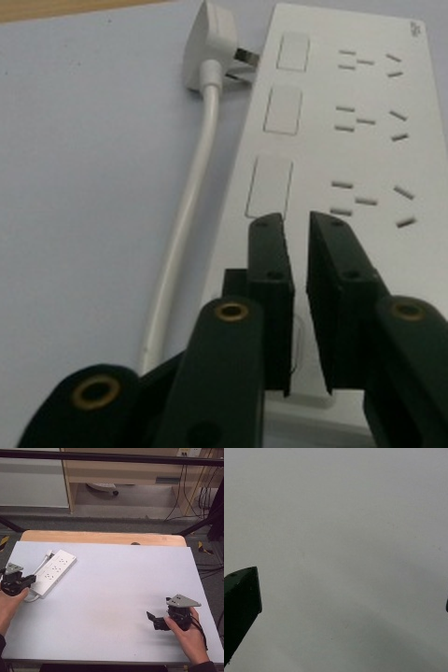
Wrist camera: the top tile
Judging by eye, the plug at 219,51 is 196 millimetres from the camera.
The depth of the point at 321,86 is 184 millimetres.
From the lens, the point at 170,79 is about 226 millimetres away.
Between the point at 38,109 and the point at 353,349, the lens is nearest to the point at 353,349.
